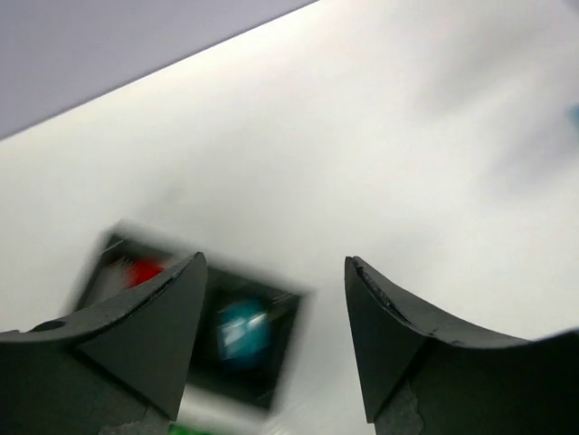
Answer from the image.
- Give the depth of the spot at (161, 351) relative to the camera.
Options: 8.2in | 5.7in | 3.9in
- 3.9in
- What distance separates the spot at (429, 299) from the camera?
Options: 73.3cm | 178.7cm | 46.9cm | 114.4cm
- 46.9cm
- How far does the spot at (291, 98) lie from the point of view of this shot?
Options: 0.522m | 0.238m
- 0.522m
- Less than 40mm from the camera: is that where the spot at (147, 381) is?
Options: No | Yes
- No
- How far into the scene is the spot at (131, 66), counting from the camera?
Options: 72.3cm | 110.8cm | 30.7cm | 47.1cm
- 47.1cm
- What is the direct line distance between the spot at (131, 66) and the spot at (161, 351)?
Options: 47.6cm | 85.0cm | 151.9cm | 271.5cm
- 47.6cm
